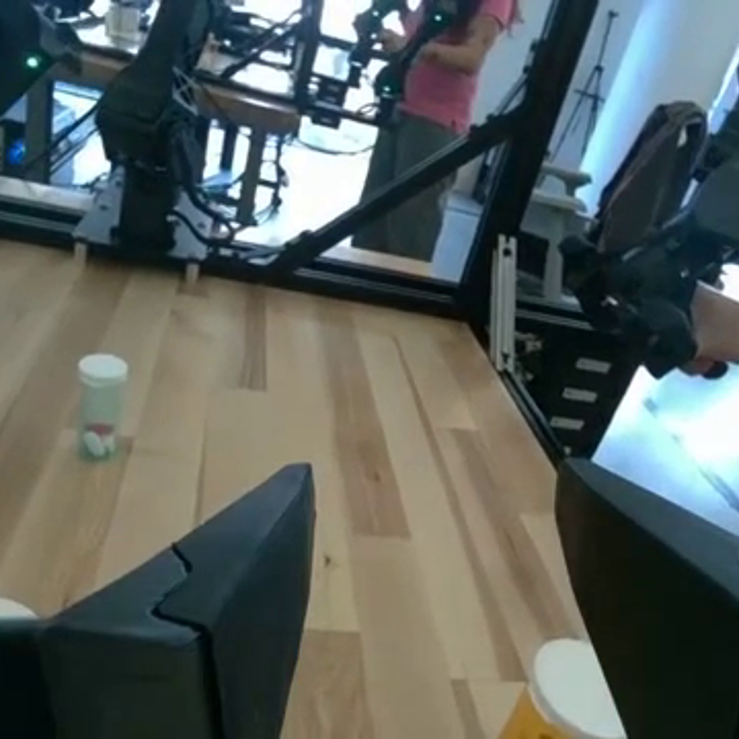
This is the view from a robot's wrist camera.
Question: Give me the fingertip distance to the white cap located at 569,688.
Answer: about 0.197m

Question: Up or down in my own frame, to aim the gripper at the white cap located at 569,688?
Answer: down

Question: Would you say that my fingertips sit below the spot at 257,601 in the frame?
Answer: no

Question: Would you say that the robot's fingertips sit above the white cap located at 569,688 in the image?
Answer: yes

